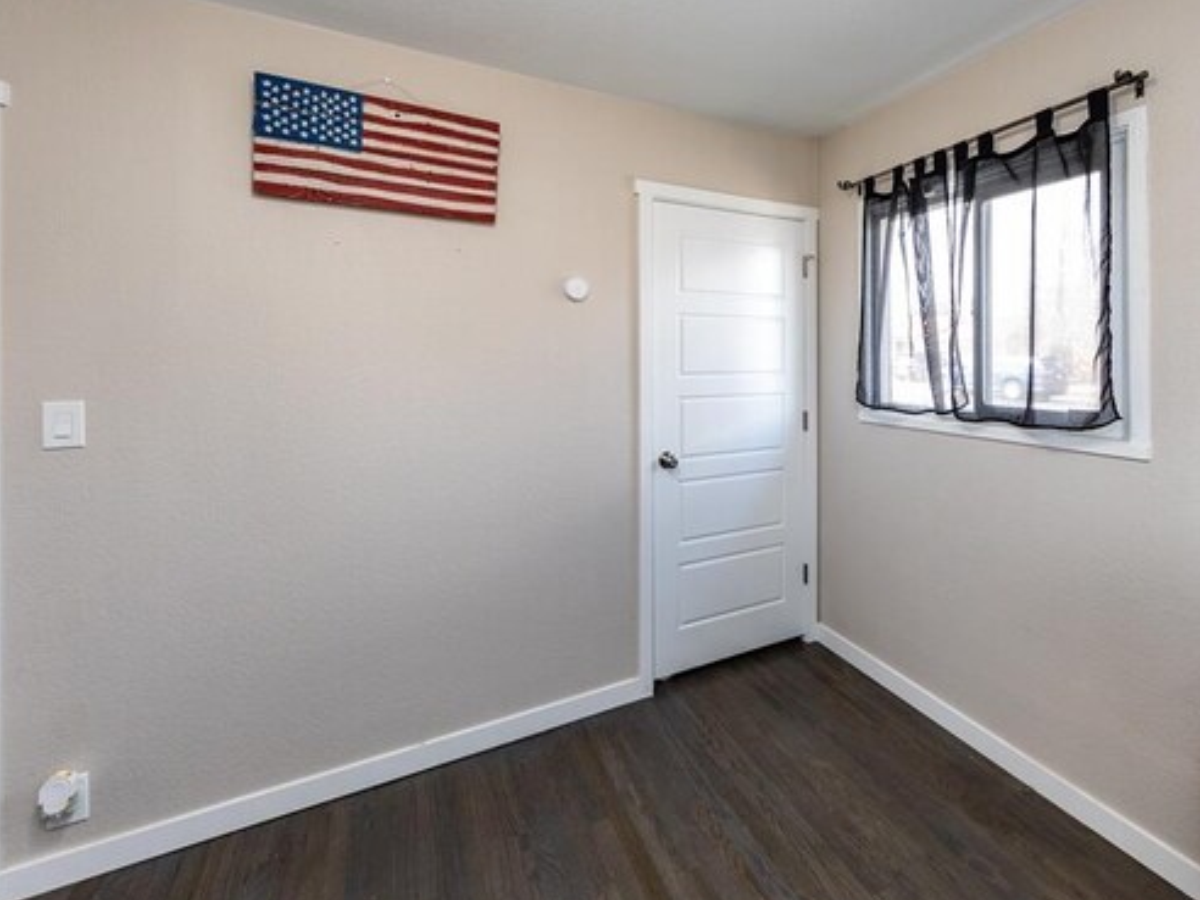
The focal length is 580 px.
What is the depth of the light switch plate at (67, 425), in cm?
157.4
